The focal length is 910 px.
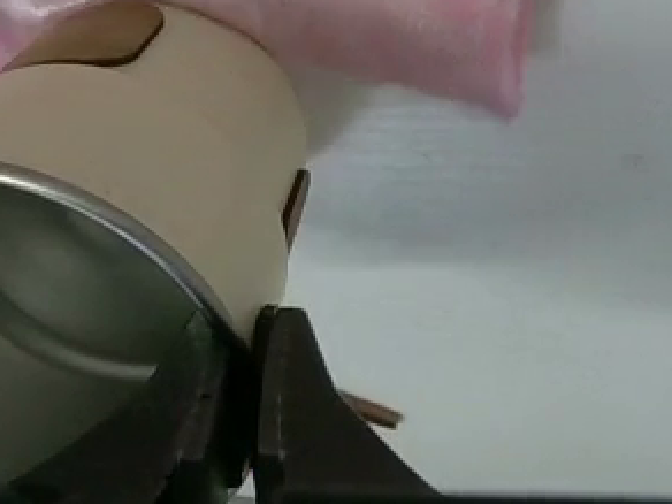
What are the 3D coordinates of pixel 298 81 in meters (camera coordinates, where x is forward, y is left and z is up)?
(0.209, 0.009, 0.040)

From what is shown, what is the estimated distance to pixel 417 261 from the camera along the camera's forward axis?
0.758 ft

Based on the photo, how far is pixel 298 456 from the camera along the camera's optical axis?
86 mm

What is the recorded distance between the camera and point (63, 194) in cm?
11.8

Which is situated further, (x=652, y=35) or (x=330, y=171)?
(x=330, y=171)

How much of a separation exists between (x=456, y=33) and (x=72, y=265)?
92 millimetres

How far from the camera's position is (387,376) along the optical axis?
0.26 meters

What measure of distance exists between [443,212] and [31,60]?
0.10 meters

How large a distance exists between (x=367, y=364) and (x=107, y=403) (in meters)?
0.09

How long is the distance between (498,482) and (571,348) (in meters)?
0.06

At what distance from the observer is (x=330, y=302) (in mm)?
246

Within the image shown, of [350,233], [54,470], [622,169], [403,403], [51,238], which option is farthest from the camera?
[403,403]

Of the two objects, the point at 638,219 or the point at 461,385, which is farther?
the point at 461,385

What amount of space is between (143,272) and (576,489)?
0.486 feet

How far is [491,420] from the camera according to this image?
0.839 ft

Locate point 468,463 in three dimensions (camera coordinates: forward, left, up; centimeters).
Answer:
(26.7, -3.8, -6.1)

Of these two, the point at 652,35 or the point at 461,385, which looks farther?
the point at 461,385

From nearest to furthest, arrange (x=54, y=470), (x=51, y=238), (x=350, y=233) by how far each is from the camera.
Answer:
(x=54, y=470)
(x=51, y=238)
(x=350, y=233)

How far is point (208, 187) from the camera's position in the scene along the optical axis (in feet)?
0.46

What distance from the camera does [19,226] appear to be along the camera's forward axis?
17.6 centimetres

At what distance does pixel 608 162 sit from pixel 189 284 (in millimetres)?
116

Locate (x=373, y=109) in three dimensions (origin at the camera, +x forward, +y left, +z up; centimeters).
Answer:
(21.0, -0.9, 3.3)

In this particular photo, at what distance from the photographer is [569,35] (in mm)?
190
